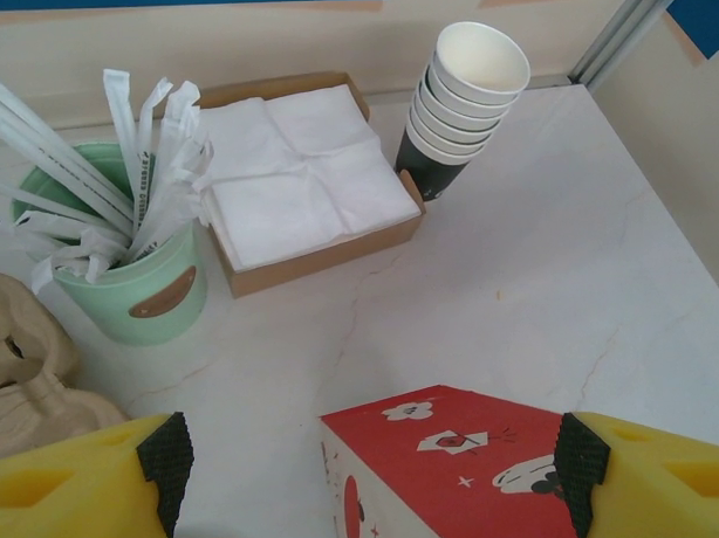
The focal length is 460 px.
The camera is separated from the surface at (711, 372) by 53.3 centimetres.
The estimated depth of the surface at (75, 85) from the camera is 47.0 centimetres.
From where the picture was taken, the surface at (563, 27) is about 64.5 centimetres away.
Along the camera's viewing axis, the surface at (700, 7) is 58.6 centimetres out.
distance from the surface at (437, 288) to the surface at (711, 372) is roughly 34.5 centimetres
